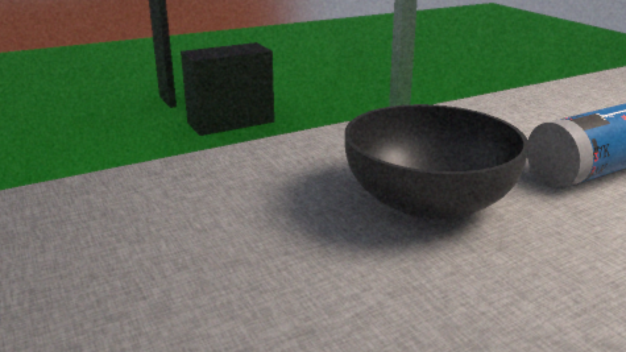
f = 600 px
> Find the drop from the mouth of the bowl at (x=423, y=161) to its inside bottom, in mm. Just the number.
54
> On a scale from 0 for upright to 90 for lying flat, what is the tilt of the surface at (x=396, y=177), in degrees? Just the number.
4
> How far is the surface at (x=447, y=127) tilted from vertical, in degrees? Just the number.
13
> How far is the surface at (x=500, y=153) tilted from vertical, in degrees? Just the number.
23
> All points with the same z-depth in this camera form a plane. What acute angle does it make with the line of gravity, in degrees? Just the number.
26
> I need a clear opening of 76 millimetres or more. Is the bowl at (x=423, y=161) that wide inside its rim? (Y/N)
Y.
